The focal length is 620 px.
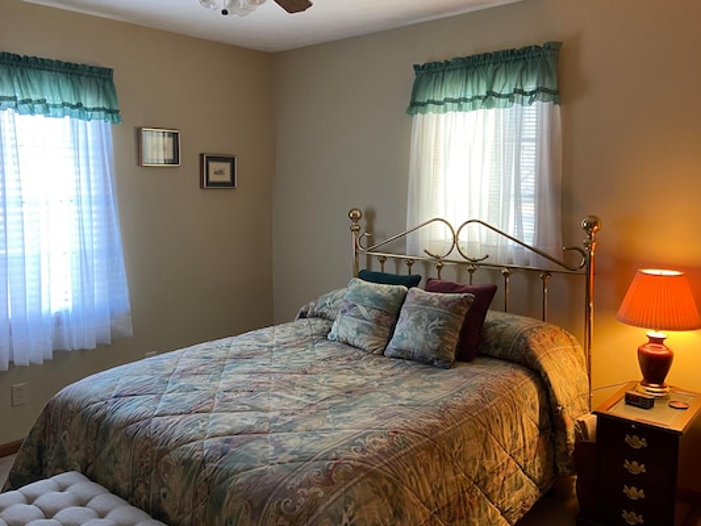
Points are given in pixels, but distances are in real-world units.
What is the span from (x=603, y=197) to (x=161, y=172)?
270 cm

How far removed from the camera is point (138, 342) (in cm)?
404

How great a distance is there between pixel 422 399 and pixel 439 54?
2.21 m

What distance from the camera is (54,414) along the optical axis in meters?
2.54

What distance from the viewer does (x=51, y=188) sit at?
344 centimetres

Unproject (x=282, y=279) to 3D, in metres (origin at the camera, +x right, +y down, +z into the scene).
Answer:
(-0.54, 0.13, 4.84)

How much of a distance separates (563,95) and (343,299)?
1.61m

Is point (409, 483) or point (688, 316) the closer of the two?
point (409, 483)

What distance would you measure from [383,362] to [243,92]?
250 centimetres

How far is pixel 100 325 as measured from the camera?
373 centimetres

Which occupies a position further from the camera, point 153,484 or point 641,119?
point 641,119

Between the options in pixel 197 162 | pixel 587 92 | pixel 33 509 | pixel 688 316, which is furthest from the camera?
pixel 197 162

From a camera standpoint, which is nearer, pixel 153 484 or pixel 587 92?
pixel 153 484

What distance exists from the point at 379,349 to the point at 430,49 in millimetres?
1888

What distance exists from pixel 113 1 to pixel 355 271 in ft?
7.21

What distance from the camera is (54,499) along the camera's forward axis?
2.06 metres

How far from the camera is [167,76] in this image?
13.2ft

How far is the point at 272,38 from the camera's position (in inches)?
166

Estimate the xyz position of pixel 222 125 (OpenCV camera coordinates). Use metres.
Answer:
(-0.93, -1.00, 4.42)

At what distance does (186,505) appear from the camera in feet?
6.57

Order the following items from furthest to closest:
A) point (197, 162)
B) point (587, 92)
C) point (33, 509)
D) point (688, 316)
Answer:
point (197, 162) > point (587, 92) > point (688, 316) > point (33, 509)

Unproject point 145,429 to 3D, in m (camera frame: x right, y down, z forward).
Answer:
(-0.74, 0.60, 2.22)

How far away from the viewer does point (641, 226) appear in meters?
3.11
